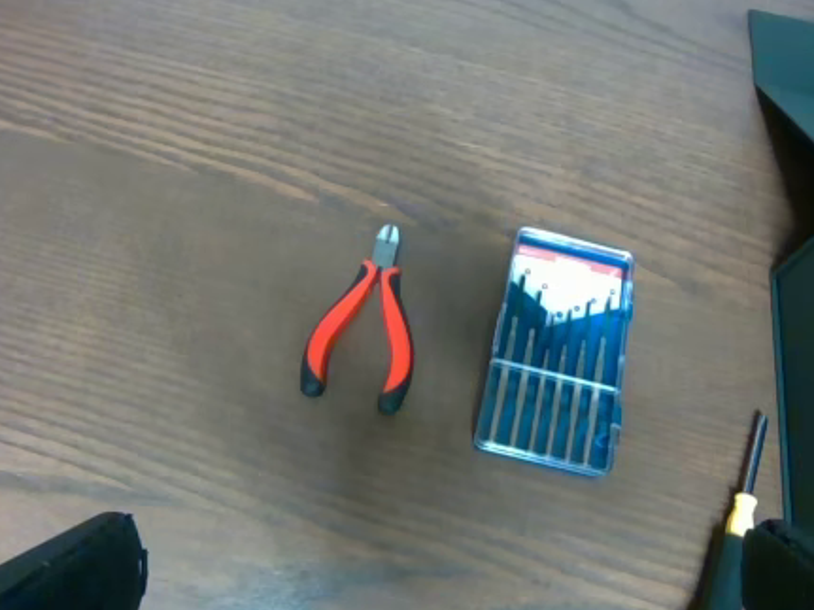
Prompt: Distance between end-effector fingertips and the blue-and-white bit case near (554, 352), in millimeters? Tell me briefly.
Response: The blue-and-white bit case near (554, 352) is 246 mm away.

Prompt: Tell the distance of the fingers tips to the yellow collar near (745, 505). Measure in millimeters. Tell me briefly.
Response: Close to 270 mm.

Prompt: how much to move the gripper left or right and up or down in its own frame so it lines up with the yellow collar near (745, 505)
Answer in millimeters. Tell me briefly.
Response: The gripper should go 153 mm right and 143 mm down.

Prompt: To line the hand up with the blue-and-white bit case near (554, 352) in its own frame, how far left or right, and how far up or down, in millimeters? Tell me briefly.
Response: Shift 60 mm right and 83 mm down.

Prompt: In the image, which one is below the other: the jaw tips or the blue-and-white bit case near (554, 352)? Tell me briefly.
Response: The jaw tips appear below the blue-and-white bit case near (554, 352) in the image.

